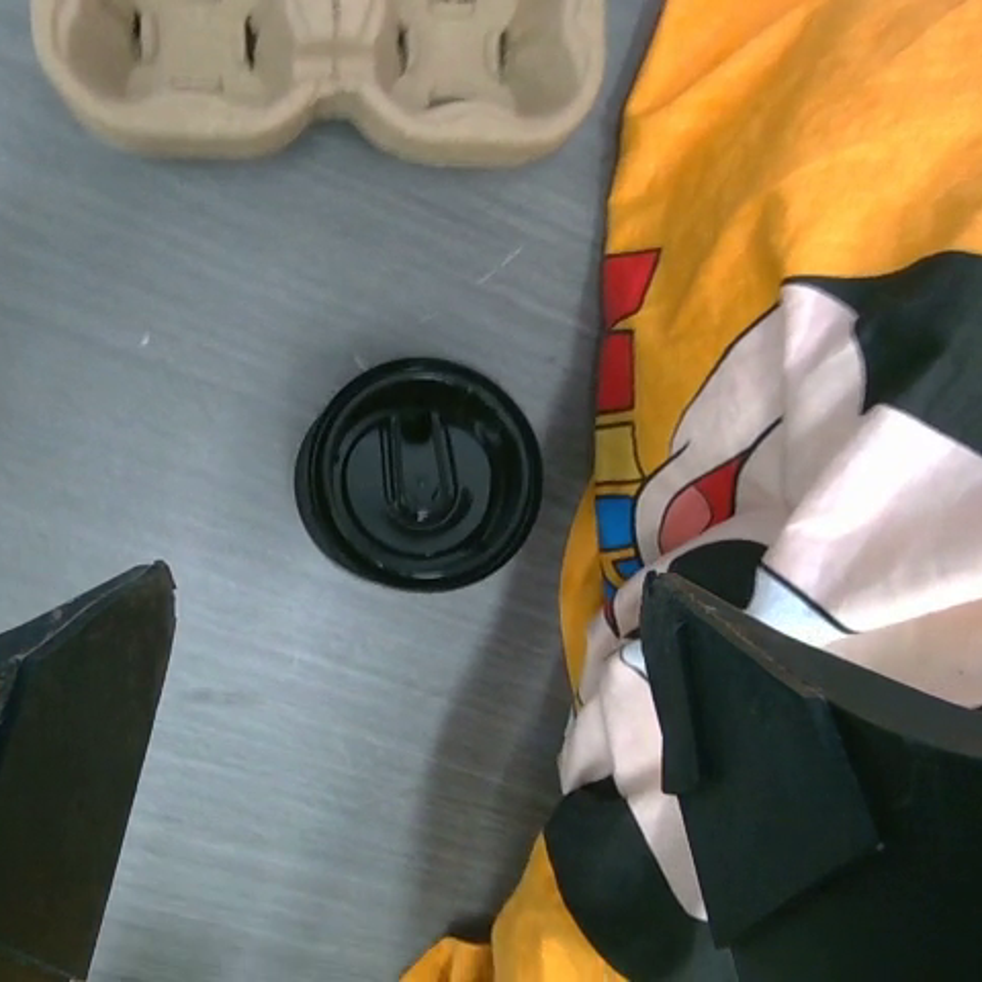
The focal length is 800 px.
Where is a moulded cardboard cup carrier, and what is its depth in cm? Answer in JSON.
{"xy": [463, 82], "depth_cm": 34.6}
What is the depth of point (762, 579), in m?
0.242
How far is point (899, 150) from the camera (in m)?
0.261
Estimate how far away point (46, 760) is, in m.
0.098
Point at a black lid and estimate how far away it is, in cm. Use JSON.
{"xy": [422, 461], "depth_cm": 32.1}
